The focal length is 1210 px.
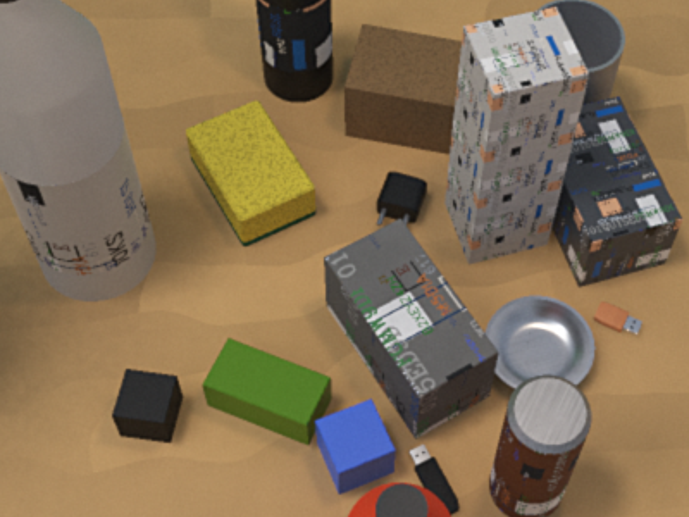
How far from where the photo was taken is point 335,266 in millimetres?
871

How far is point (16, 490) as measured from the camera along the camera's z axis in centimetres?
86.7

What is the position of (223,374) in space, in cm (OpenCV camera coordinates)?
(-8.5, 8.2, 86.8)

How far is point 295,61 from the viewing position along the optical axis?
39.11 inches

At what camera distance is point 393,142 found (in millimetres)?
1013

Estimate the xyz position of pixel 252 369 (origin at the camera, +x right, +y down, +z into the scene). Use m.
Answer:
(-0.065, 0.079, 0.870)

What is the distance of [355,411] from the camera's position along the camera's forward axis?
0.847 m

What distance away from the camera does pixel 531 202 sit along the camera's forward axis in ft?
2.952

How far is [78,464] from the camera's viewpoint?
2.873 feet

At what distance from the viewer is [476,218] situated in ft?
2.941

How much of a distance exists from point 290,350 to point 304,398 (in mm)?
69

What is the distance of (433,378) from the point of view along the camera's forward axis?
2.704 ft

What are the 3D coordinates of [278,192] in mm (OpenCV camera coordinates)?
(-51, -51, 944)
